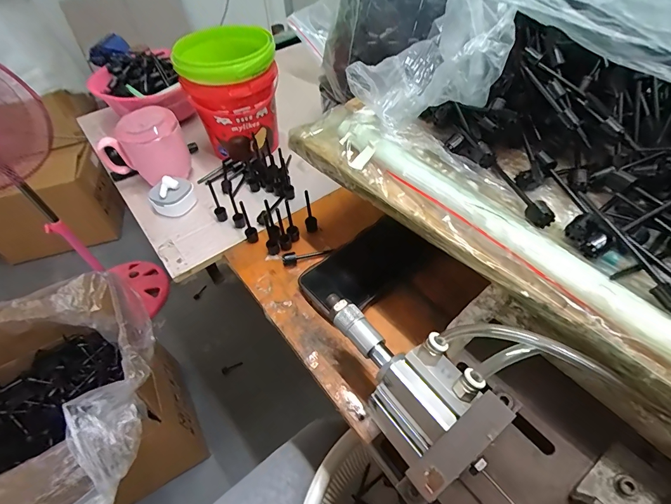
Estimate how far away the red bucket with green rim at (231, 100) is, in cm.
53.1
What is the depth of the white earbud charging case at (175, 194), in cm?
49.0
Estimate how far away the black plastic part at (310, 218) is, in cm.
43.8
